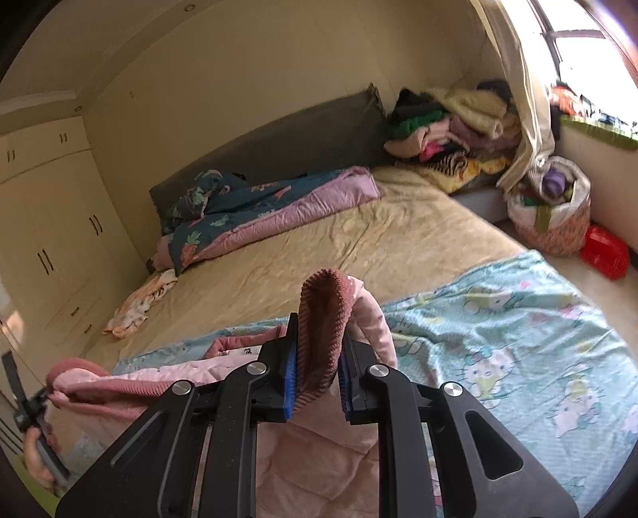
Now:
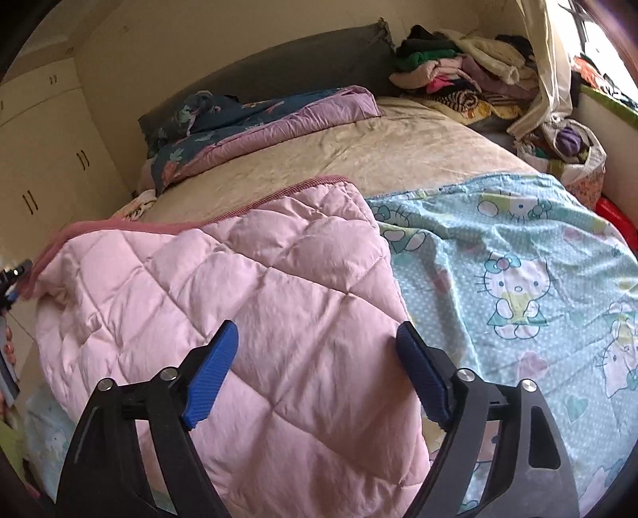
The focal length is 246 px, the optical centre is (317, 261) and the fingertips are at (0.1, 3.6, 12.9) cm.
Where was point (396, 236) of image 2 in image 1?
[401, 344]
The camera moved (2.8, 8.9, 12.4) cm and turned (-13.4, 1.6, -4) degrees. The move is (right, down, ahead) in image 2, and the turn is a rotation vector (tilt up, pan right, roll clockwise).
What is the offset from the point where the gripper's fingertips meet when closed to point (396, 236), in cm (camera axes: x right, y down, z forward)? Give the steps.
Match in image 1: (401, 344)
Lens distortion: too large to triangulate
Depth by eye ≈ 29.1 cm
Right of the camera ≈ 9.7 cm
Down from the camera ≈ -3.1 cm
From the fingertips = (right, down, depth) − fingertips = (9.7, -3.1, 29.1) − (0.1, 3.6, 12.9) = (9.6, -6.7, 16.2) cm
If I closed now, would that point be between the fingertips? no
